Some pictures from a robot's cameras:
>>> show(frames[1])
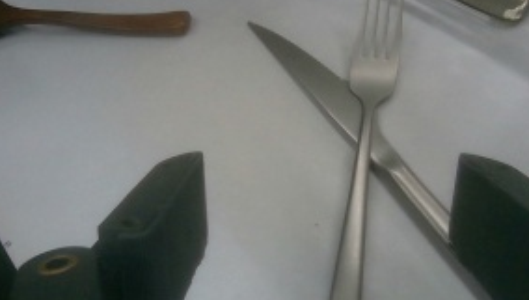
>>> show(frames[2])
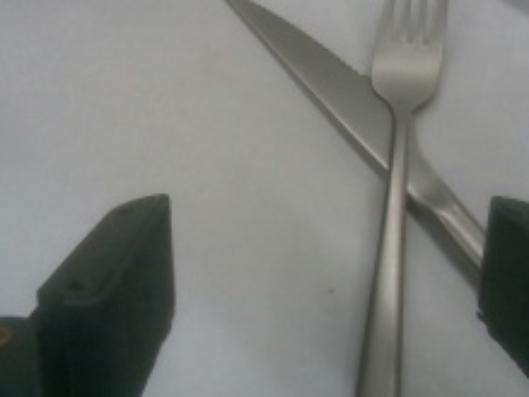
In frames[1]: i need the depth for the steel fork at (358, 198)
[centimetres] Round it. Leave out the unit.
17

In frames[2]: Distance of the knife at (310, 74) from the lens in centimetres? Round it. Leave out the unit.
19

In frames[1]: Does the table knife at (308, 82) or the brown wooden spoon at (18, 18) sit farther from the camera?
brown wooden spoon

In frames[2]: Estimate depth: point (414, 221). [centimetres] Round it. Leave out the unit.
16

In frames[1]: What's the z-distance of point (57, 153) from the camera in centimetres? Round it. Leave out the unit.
21

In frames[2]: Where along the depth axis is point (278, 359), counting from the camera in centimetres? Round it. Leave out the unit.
15

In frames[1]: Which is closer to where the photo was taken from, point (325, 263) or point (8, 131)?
point (325, 263)

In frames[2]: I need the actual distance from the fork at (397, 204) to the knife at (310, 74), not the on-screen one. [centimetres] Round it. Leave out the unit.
6

